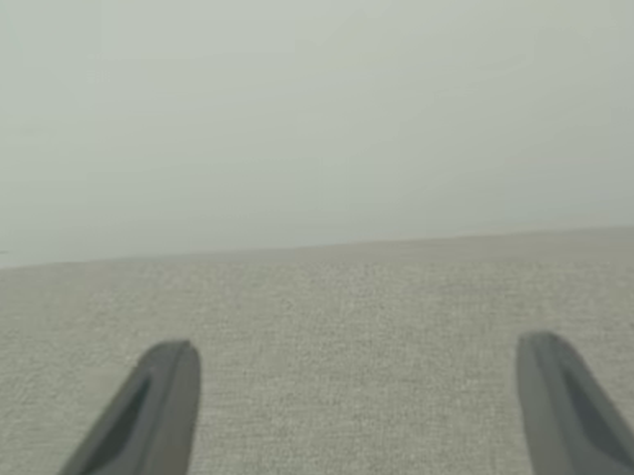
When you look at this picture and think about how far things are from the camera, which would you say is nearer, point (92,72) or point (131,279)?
It's point (131,279).
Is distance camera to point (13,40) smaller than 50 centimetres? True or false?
False
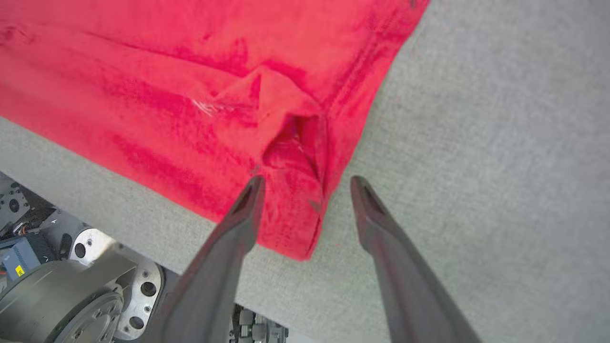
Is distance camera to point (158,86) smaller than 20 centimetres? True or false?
True
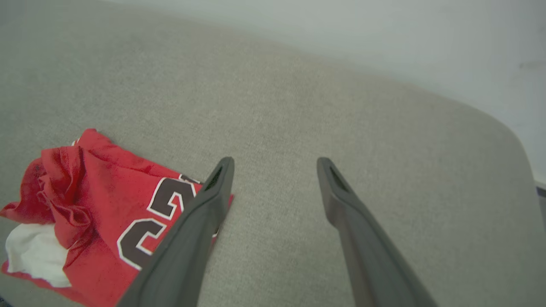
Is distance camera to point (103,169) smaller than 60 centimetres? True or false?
True
